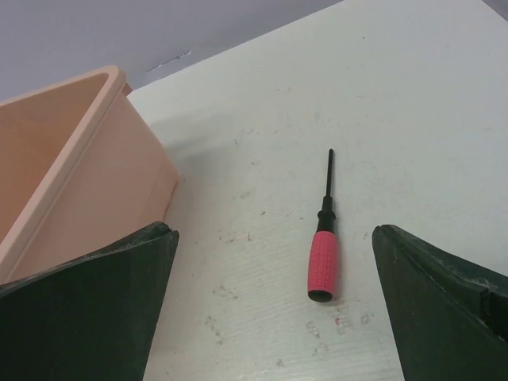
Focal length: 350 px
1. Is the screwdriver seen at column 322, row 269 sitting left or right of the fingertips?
right
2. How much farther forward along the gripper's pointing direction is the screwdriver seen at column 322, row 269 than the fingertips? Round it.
4 cm
